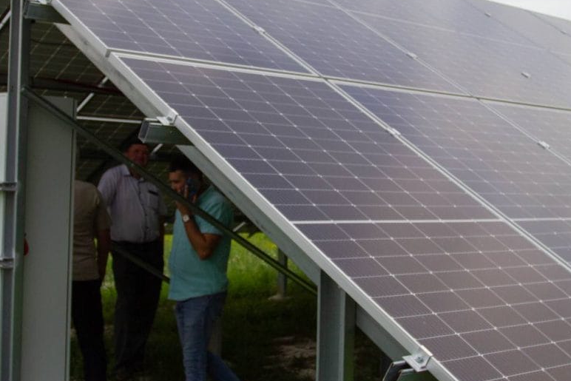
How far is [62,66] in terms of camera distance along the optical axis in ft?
32.5

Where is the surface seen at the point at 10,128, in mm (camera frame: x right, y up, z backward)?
(-1918, 434, -6468)

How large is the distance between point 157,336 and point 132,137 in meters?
2.81

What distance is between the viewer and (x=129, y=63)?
5.22 metres

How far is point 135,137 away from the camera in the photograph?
39.9ft

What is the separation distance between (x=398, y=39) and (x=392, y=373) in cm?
489

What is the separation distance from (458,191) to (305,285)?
1550 mm

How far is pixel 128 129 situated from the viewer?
500 inches

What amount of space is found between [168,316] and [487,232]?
844cm

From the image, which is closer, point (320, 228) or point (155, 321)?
point (320, 228)

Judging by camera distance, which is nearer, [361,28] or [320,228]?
[320,228]

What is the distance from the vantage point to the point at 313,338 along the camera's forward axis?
1204cm

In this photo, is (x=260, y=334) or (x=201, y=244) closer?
(x=201, y=244)

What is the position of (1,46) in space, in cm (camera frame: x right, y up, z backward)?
(-290, 146, -941)

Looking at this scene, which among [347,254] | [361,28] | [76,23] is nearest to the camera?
[347,254]

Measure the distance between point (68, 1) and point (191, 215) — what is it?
2131mm

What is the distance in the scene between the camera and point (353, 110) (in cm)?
600

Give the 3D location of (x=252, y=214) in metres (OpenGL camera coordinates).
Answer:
(-0.17, -0.12, -4.84)

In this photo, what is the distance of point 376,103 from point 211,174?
167cm

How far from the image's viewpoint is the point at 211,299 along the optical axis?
7485mm

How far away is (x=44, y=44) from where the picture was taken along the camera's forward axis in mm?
9306

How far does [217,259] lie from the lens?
7.40 meters

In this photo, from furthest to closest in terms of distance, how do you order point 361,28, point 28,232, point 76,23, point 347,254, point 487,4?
point 487,4, point 361,28, point 28,232, point 76,23, point 347,254
